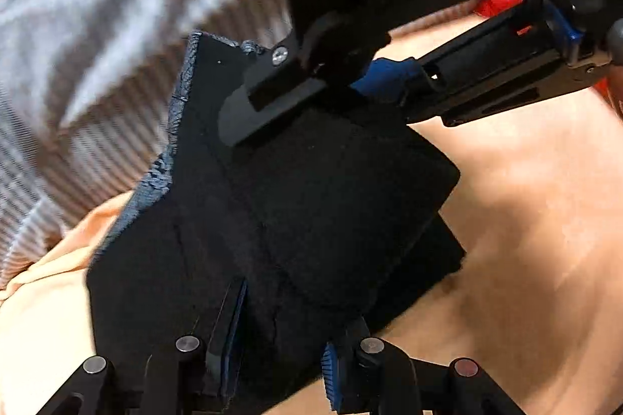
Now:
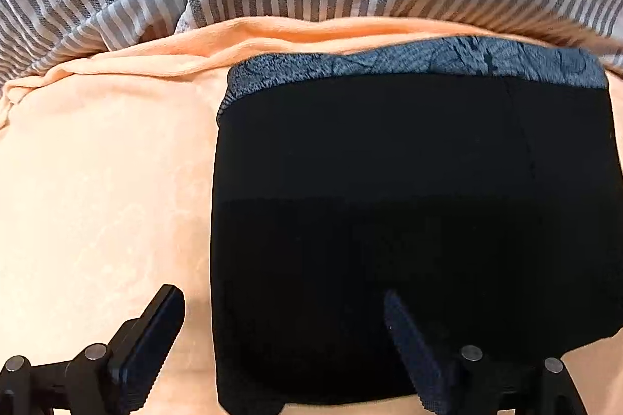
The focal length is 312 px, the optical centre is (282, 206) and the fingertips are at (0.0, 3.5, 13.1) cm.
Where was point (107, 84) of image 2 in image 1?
[43, 284]
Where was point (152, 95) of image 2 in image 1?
[69, 283]
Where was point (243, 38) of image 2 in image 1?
[103, 223]
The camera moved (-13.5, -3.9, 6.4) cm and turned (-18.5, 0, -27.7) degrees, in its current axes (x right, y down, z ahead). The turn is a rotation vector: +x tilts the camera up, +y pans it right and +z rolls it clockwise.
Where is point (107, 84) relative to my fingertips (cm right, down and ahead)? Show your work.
Match in image 1: (43, 284)
Lens distortion: too large to triangulate
Depth ≈ 23.0 cm
Right of the camera ≈ -15.6 cm
Down from the camera ≈ -10.9 cm
Offset = (right, down, depth) - fingertips = (-15.6, -10.9, 23.0) - (0.0, 3.5, 13.1) = (-15.6, -14.4, 9.9) cm
Between the fingers? no
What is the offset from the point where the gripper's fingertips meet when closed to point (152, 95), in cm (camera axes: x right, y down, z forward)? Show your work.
Match in image 1: (69, 283)
Lens distortion: too large to triangulate
Depth ≈ 23.5 cm
Right of the camera ≈ -11.0 cm
Down from the camera ≈ -9.4 cm
Offset = (right, down, depth) - fingertips = (-11.0, -9.4, 23.5) - (0.0, 3.5, 13.1) = (-11.0, -12.9, 10.4) cm
Between the fingers? no
